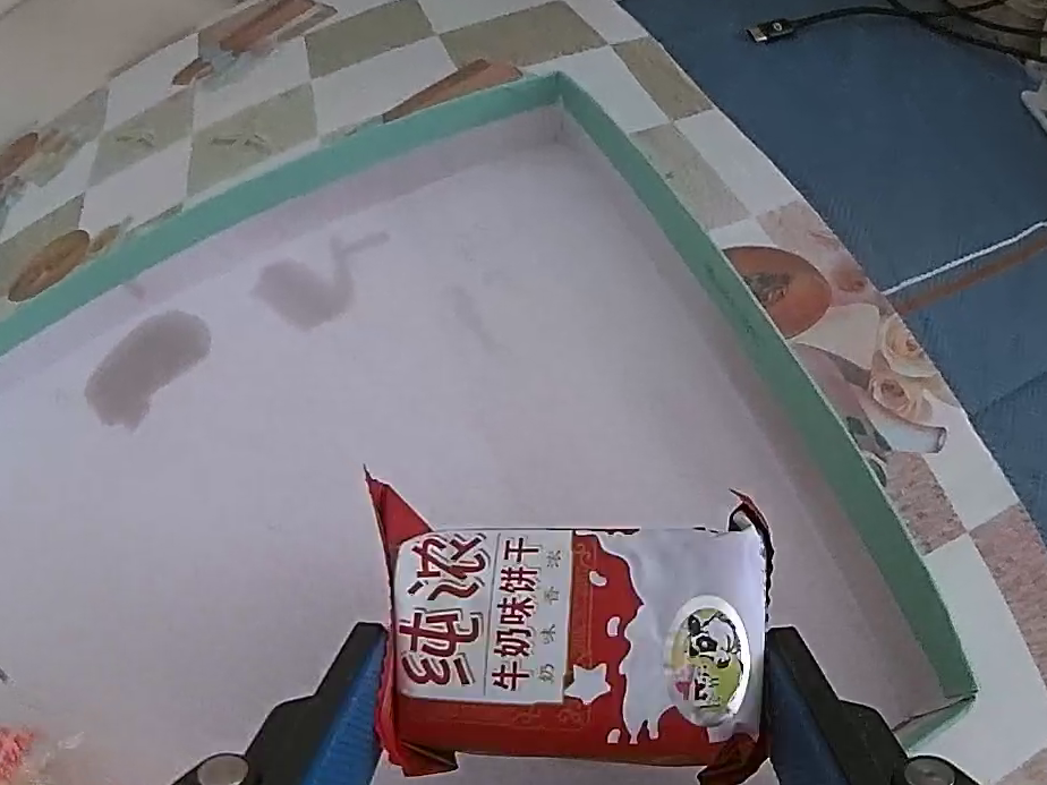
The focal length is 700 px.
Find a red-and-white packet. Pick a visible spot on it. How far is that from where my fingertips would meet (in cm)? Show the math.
Where the fingertips would meet: at (572, 644), depth ≈ 12.9 cm
Red-and-white packet: at (533, 642), depth ≈ 11.3 cm
Forward = object depth - fingertip depth = 11.3 - 12.9 = -1.6 cm
Right of the fingertips ≈ -0.7 cm
Down from the fingertips ≈ -0.5 cm
Total distance = sqrt(forward^2 + right^2 + down^2) = sqrt((-1.6)^2 + (-0.7)^2 + (-0.5)^2) = 1.8 cm
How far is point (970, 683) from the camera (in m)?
0.119
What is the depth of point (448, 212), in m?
0.232
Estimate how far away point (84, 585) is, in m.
0.179
